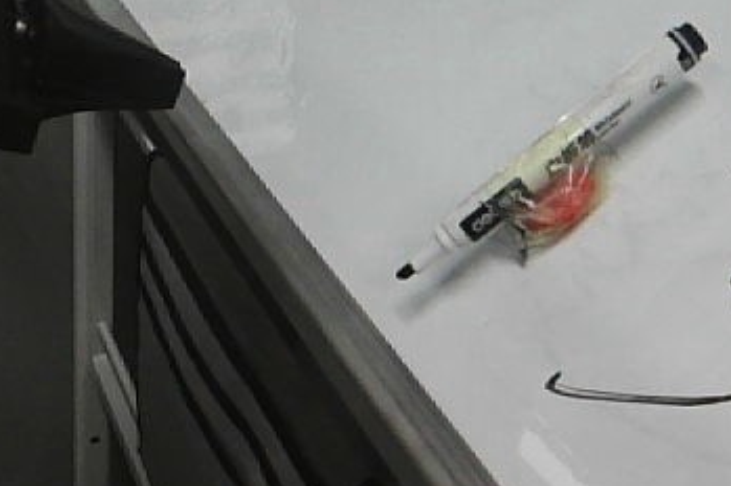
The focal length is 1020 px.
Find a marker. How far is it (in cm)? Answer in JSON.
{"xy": [681, 49], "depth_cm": 36.5}
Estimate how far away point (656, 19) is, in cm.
40.7
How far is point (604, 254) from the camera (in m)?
0.36
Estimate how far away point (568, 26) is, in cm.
43.3
